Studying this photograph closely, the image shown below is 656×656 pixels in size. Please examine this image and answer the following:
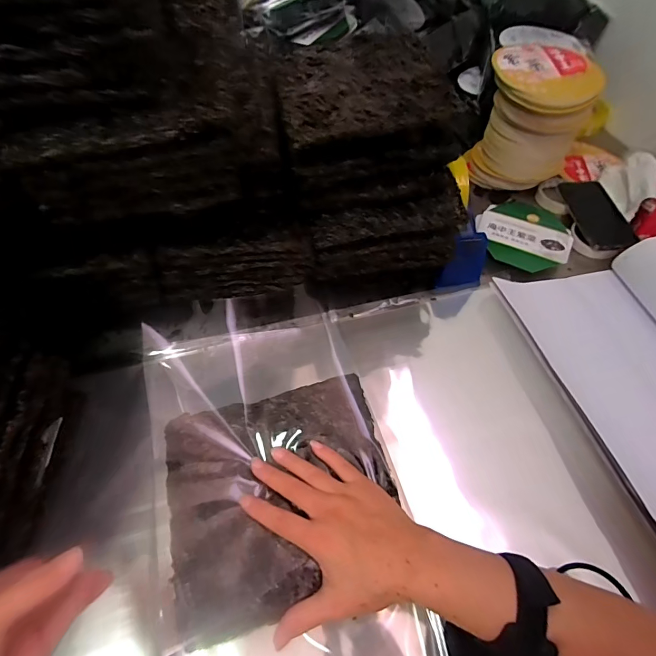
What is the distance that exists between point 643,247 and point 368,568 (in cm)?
55.9

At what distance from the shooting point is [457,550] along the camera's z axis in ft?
0.993

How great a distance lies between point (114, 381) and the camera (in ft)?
1.794

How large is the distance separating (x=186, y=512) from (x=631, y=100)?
1069mm

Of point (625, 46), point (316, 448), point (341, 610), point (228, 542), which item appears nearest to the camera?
point (341, 610)

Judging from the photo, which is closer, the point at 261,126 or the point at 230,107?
the point at 230,107

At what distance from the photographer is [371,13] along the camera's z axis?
0.769m

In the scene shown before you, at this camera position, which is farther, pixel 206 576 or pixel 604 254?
pixel 604 254

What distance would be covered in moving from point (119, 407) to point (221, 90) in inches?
17.13

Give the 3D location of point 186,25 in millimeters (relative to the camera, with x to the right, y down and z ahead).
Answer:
(-126, -270, 347)

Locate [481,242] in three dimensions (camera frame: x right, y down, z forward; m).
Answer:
(0.206, -0.115, 0.522)

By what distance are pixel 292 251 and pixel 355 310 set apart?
0.505ft

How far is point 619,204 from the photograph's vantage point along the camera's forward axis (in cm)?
64.4

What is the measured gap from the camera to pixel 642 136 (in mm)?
757

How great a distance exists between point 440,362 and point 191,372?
1.271 feet

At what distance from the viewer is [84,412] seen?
19.35 inches

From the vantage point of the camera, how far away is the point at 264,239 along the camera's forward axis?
44.7cm

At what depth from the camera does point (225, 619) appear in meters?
0.299

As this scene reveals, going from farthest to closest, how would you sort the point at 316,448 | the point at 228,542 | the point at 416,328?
the point at 416,328
the point at 316,448
the point at 228,542

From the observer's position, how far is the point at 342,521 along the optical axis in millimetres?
317

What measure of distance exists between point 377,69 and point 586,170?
1.729 ft

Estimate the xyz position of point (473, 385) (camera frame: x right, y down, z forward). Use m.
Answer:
(0.225, 0.090, 0.603)

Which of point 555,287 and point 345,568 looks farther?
point 555,287
